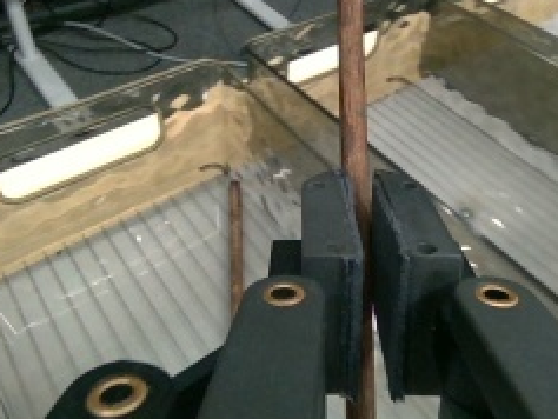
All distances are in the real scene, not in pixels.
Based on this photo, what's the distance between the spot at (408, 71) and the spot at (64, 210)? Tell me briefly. ~10.6 inches
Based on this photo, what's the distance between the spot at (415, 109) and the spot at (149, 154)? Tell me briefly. ~7.8 inches
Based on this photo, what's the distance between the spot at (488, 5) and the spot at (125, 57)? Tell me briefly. ~54.7 inches
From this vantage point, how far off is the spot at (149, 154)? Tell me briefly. Somewhere near 11.2 inches.
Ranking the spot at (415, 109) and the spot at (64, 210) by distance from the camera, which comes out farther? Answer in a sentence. The spot at (415, 109) is the farther one.
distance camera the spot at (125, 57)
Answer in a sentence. Its depth is about 60.8 inches.
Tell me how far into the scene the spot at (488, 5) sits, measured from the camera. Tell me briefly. About 13.0 inches from the camera.
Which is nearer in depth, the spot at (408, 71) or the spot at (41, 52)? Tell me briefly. the spot at (408, 71)
